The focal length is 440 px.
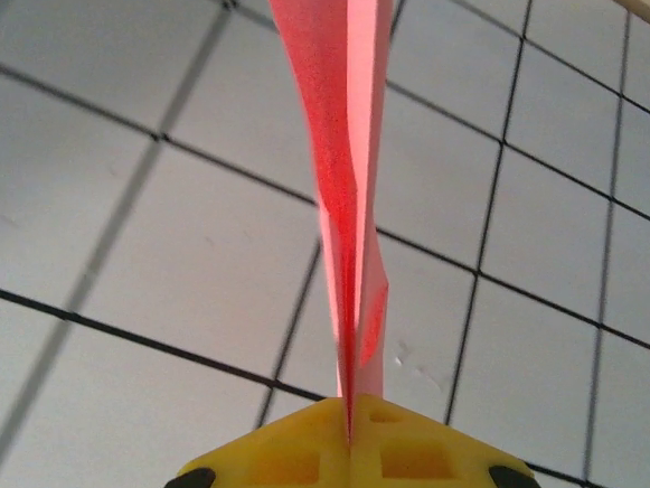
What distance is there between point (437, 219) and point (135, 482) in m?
0.211

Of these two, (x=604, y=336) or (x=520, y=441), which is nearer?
(x=520, y=441)

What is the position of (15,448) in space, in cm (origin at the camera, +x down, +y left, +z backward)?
(8.5, 12.8, -18.2)

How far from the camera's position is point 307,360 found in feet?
0.745

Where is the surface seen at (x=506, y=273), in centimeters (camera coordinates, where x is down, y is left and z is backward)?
(1.9, -11.6, -27.8)

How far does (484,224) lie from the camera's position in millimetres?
284

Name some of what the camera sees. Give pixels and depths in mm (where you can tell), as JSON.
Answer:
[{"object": "white tiles", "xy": [114, 243], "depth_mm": 216}, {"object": "paper plane", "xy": [344, 153]}]

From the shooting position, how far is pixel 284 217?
24.5 cm

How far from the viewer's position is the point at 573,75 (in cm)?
34.8

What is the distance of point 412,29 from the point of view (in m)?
0.309

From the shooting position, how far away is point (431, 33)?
31.4 cm

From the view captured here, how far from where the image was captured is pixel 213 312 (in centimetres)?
22.0

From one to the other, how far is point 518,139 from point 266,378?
238mm

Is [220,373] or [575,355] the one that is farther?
[575,355]

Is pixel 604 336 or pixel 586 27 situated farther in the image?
pixel 586 27

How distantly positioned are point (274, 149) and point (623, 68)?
0.320 m

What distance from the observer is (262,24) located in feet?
0.900

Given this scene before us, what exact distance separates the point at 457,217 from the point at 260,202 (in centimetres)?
12.4
